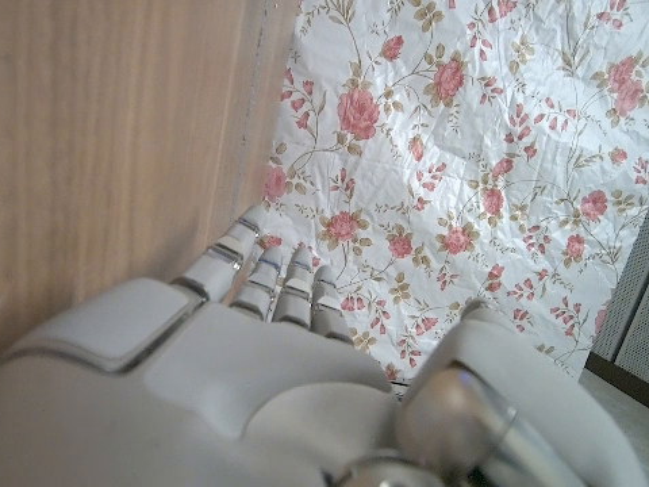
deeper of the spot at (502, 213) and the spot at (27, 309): the spot at (502, 213)
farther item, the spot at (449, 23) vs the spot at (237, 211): the spot at (449, 23)
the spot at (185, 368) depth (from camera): 6 cm
